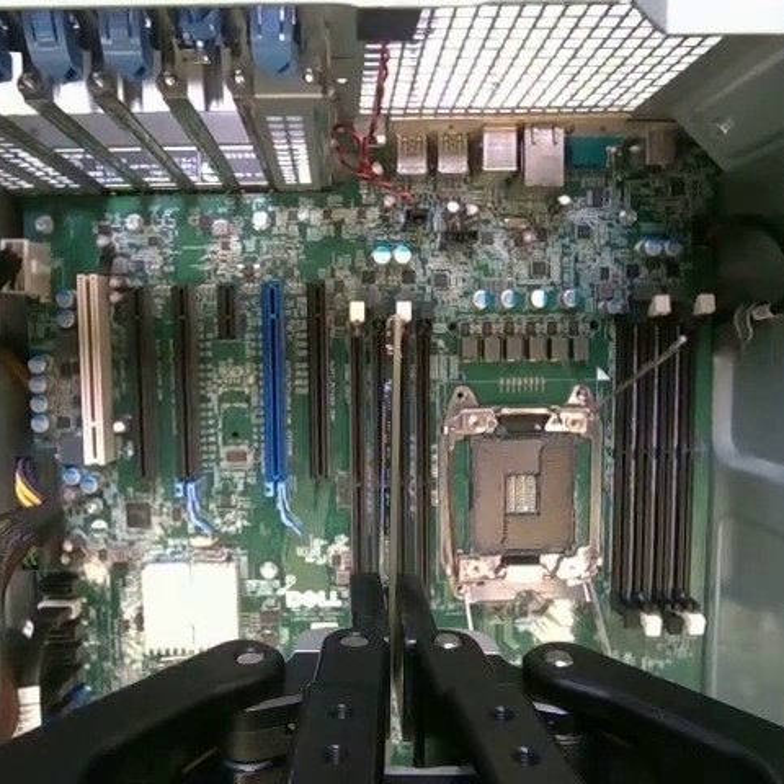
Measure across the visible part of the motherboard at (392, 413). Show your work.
Actual size: about 31.7 cm
Edges: (32, 418), (708, 410)
Size in the image = sqrt((708 - 32)^2 + (418 - 410)^2) = 676 px
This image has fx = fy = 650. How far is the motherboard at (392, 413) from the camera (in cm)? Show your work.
Depth = focal length * actual size / size in the image = 650 * 31.7 / 676 = 30.5 cm
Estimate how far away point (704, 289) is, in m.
0.299
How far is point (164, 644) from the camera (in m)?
0.306
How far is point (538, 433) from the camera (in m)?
0.300
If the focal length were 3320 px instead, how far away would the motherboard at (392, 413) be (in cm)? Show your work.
Depth = focal length * actual size / size in the image = 3320 * 31.7 / 676 = 155.7 cm
